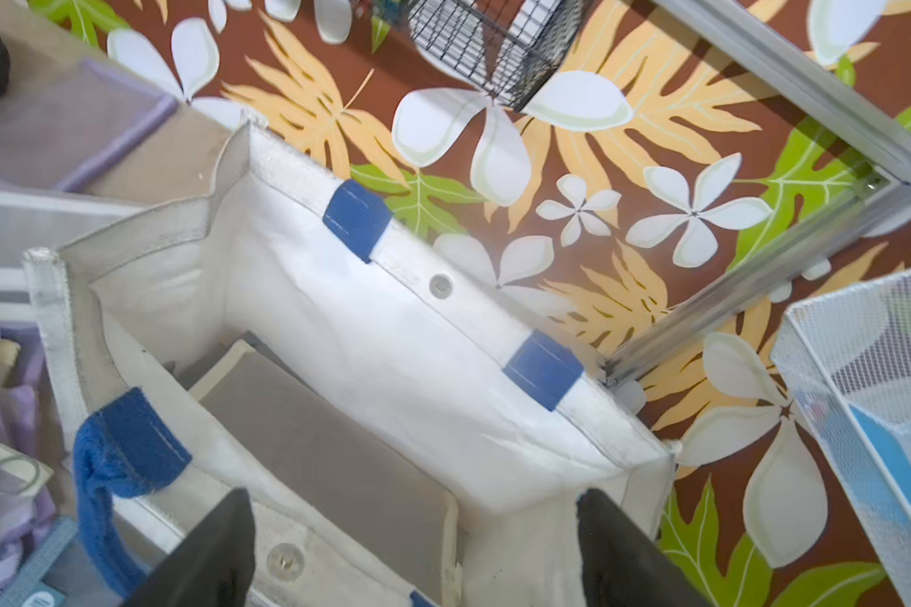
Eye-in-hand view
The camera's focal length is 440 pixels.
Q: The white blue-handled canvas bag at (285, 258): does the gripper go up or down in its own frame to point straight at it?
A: down
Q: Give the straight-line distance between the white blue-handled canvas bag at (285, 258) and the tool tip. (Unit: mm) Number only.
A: 233
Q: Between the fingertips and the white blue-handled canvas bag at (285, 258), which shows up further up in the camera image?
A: the white blue-handled canvas bag at (285, 258)
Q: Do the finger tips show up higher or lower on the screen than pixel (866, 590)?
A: higher
